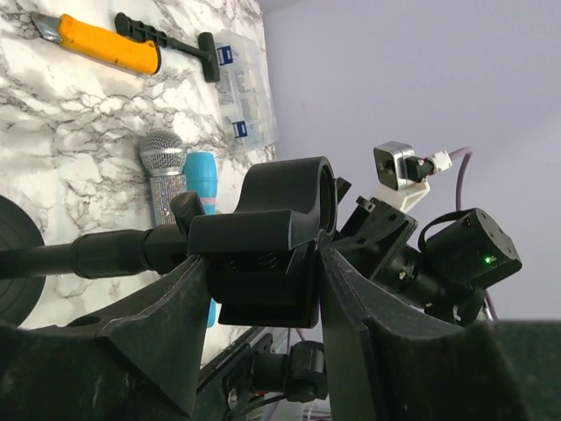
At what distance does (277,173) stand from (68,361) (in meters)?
0.139

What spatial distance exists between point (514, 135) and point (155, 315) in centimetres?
85.5

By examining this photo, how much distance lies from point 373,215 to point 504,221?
1.906 feet

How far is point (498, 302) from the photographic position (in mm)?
758

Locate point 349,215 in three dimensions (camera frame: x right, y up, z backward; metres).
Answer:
(0.162, -0.001, -0.841)

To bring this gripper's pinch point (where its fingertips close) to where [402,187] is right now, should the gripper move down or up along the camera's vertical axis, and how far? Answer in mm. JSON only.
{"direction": "up", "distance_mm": 45}

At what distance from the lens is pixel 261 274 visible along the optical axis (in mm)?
127

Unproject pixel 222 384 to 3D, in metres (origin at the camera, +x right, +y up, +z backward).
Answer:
(-0.090, -0.252, -0.507)

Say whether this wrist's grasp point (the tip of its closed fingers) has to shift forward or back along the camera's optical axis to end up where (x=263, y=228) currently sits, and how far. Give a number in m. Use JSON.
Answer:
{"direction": "back", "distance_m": 0.021}

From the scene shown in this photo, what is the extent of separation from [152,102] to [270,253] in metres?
0.361

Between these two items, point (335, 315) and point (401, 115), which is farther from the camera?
point (401, 115)

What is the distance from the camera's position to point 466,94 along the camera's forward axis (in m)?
0.753

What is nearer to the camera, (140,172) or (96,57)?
(96,57)

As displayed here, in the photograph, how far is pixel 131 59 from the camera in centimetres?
36.2

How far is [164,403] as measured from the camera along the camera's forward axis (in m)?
0.081

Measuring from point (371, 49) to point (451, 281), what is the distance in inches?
25.77

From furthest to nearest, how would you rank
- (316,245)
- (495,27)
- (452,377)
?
(495,27), (316,245), (452,377)

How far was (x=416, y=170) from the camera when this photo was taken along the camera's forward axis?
0.316 metres

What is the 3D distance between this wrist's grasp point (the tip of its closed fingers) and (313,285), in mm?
23

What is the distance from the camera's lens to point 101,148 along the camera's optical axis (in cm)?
33.8

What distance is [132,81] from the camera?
0.388 meters

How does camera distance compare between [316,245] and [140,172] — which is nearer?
[316,245]

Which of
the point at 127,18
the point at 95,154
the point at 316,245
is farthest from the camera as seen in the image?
the point at 127,18

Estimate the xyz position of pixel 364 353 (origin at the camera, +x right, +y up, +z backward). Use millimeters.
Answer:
(15, -26, -65)

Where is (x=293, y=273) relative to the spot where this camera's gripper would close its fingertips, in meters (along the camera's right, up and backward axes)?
(0.010, -0.004, 0.017)

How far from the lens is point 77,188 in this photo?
0.309 meters
